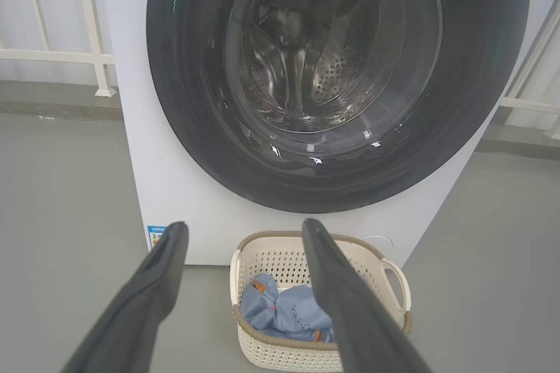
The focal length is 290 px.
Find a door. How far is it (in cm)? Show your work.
Pixel: (476, 91)
Edges: (156, 93), (501, 93)
Span in the image = 501 - 156 = 345 px
Real span ≈ 45.1 cm
Distance from the camera = focal length · real span / span in the image = 290 · 45.1 / 345 = 37.9 cm
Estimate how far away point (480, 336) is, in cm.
54.9
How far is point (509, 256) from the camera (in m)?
0.743
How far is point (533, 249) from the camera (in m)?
0.773
